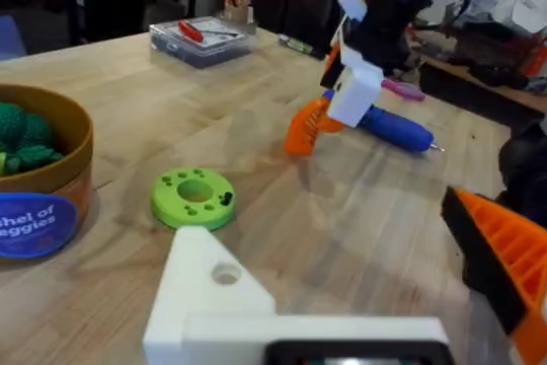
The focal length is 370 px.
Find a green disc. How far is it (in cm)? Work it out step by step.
Location: (192, 193)
Edge pixels: (152, 196), (234, 200)
Size in the image = sqrt((234 - 152)**2 + (200 - 196)**2) = 82 px
Actual size ~ 8.4 cm
Depth = focal length * actual size / size in the image = 370 * 8.4 / 82 = 37.9 cm
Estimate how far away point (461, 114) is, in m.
0.850
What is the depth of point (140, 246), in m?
0.345
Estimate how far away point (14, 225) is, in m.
0.261
